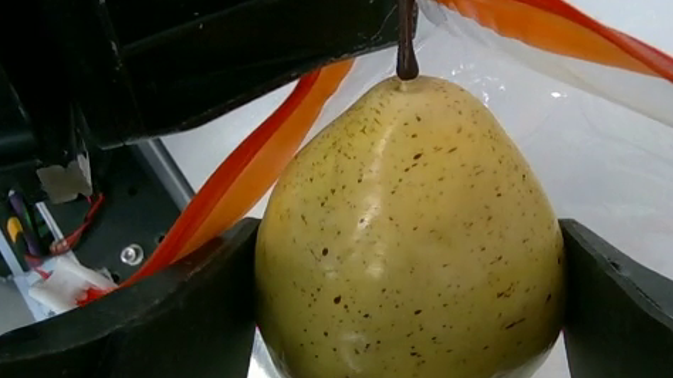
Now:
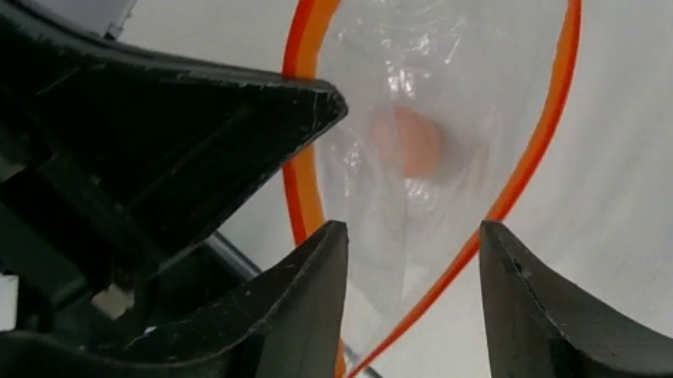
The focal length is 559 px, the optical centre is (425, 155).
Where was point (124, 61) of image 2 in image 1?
moved
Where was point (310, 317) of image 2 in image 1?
on the gripper
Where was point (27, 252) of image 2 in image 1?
moved
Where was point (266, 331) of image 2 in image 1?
on the gripper
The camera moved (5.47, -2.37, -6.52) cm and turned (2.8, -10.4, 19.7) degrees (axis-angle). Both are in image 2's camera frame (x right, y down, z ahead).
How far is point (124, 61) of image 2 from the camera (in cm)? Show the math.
Match in image 1: it moved, so can't triangulate
Depth by eye ≈ 15.7 cm
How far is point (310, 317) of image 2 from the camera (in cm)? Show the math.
Match in image 1: it moves with the camera, so can't triangulate
Depth by eye ≈ 9.6 cm
